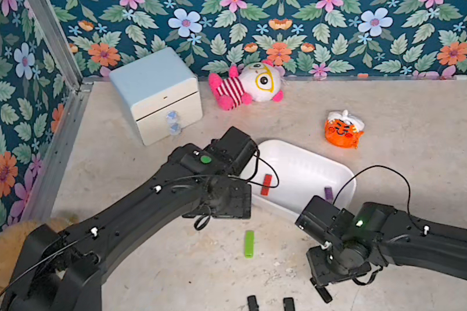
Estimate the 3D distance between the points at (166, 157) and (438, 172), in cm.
67.7
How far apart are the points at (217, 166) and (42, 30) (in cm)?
76.0
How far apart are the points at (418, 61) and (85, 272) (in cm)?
107.1
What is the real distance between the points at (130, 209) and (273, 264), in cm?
47.4
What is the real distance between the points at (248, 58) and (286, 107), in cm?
18.2
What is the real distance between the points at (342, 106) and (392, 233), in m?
0.626
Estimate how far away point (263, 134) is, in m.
1.108
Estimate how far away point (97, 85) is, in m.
1.224
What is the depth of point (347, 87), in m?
1.230
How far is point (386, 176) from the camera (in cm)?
103.3
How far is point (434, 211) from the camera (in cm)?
97.2
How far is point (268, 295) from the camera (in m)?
0.855
